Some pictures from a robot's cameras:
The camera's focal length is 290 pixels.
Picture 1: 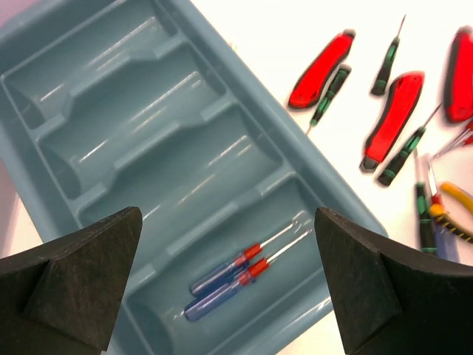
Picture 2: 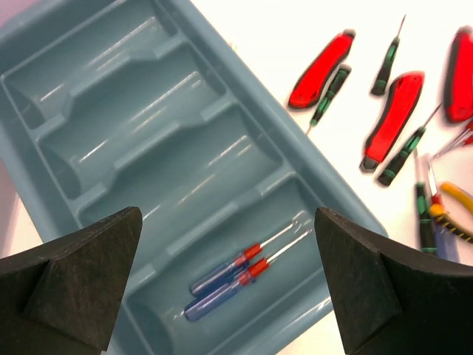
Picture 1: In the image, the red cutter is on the right.
